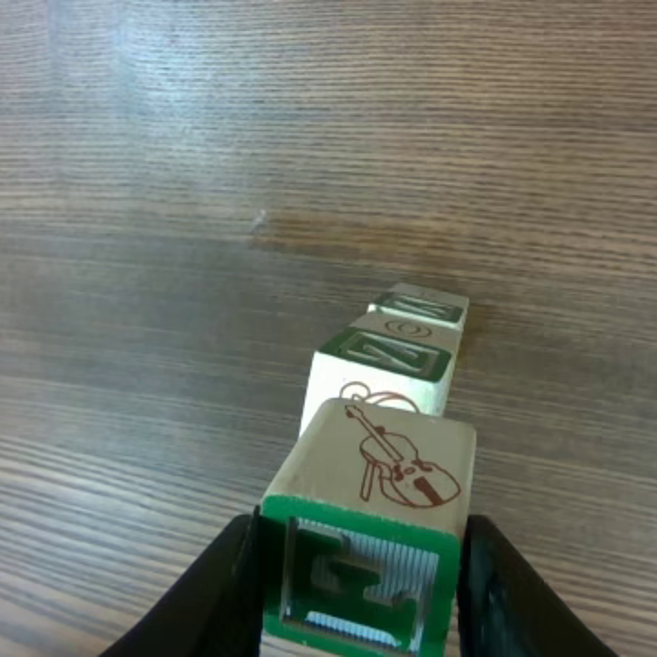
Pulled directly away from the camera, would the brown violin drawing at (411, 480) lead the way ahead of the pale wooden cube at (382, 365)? No.
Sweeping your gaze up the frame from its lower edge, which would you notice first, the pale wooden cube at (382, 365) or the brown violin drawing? The brown violin drawing.
